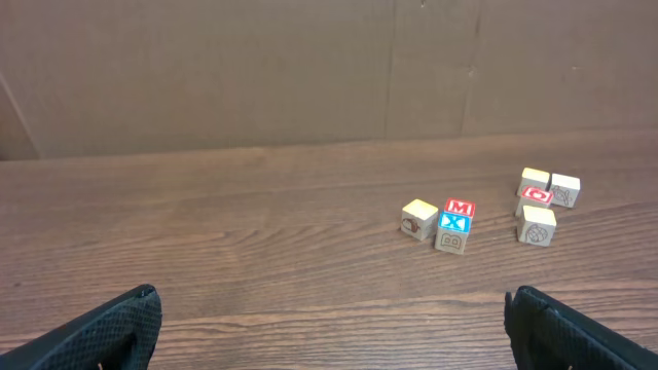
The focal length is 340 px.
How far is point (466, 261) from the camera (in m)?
0.34
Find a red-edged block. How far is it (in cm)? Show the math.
Position in the image: (460, 207)
Opposite edges: (446, 204), (474, 211)
Apparent size = √((474 - 446)² + (211 - 204)²) = 29 px
Actual size ≈ 3.0 cm
Depth = focal length · actual size / apparent size = 340 · 3.0 / 29 = 35.2 cm
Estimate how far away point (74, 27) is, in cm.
53.2
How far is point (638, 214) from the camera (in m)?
0.40
